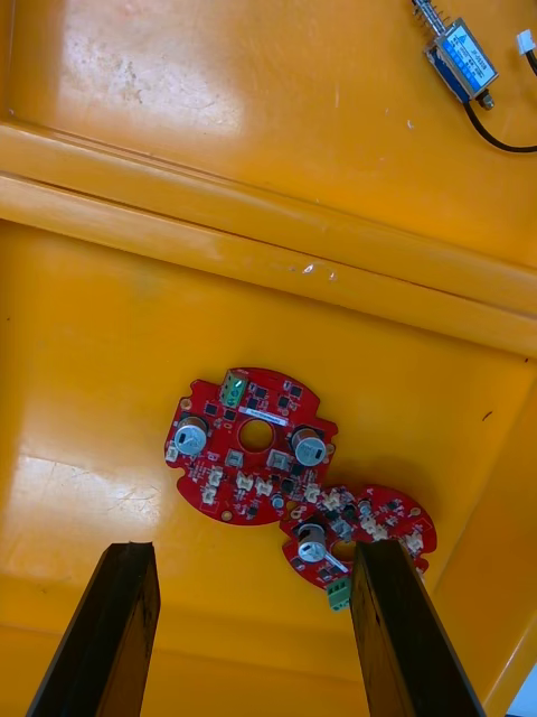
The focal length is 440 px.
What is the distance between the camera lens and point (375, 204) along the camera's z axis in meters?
0.22

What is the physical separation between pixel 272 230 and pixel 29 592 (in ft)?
0.94

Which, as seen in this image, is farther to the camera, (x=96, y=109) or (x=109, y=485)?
(x=109, y=485)

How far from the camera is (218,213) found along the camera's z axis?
0.510ft

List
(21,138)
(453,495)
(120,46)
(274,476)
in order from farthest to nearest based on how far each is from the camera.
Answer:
1. (453,495)
2. (274,476)
3. (120,46)
4. (21,138)

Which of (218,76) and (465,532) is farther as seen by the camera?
(465,532)

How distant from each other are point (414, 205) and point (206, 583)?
259 mm

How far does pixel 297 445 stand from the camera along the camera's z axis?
23.0 cm

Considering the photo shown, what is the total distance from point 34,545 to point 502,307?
29.3 cm

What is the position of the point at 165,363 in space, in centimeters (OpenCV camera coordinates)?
(-5.0, 0.9, 23.8)

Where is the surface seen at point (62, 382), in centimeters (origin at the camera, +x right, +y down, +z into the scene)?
(-10.8, 1.9, 24.1)

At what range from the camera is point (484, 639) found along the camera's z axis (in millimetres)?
242

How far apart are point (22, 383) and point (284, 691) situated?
0.27m

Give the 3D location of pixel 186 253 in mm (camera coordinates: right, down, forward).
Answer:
(-26, -34, 160)

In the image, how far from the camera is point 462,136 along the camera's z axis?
0.21 m

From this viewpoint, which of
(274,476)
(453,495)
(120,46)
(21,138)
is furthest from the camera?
(453,495)

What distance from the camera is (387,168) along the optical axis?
212mm

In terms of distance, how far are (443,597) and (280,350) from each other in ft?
0.65

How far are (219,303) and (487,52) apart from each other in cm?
16.9

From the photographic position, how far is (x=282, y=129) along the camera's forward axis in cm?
20.5

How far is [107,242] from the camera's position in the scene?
15.8 centimetres

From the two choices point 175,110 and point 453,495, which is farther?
point 453,495

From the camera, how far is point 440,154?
210 mm
